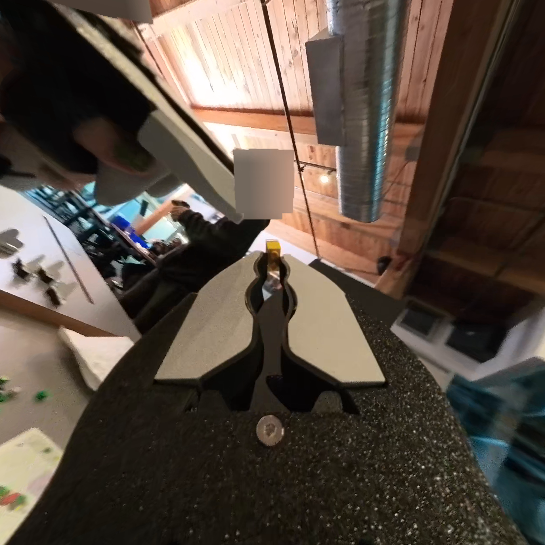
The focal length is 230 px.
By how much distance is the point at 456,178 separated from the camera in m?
2.334

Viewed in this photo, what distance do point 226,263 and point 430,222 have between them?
2.239m

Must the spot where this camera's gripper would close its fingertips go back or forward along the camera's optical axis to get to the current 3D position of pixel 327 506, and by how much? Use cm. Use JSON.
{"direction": "back", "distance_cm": 10.4}

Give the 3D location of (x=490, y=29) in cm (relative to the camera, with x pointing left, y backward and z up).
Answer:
(-113.4, -119.1, 126.3)

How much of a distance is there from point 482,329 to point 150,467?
4.131 metres

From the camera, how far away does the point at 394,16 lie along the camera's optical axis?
1.235m

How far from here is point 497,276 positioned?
240.1 centimetres

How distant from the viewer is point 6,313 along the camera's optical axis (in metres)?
0.446

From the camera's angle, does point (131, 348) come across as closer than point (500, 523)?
No

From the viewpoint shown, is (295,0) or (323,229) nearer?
(295,0)

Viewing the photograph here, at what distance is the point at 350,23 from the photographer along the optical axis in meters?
1.306

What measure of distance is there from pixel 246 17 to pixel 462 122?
2.584m

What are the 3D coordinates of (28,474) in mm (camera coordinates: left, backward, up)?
(276, -259, -228)

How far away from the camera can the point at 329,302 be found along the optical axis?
0.091 m

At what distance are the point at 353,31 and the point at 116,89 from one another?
6.218 feet

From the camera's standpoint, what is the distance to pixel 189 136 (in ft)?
0.317

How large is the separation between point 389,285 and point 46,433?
2.921 metres

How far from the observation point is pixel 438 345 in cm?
334.8

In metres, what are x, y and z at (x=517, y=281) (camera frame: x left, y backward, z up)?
(-2.557, -2.383, -0.093)

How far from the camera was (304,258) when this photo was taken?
492.5 cm

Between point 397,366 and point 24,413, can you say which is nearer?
point 397,366

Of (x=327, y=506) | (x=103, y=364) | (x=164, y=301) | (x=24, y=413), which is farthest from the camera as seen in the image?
(x=164, y=301)

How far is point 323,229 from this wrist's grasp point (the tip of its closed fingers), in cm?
467.2

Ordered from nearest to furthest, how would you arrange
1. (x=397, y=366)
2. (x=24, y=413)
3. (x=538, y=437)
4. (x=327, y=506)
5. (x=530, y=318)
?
(x=327, y=506)
(x=397, y=366)
(x=24, y=413)
(x=530, y=318)
(x=538, y=437)

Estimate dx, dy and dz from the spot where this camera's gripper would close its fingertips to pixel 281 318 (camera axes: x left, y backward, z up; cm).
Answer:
(-2.3, -43.9, -12.7)

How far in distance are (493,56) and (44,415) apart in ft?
8.096

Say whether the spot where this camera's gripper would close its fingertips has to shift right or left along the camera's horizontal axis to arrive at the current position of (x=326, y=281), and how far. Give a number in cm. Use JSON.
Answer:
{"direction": "right", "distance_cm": 2.4}
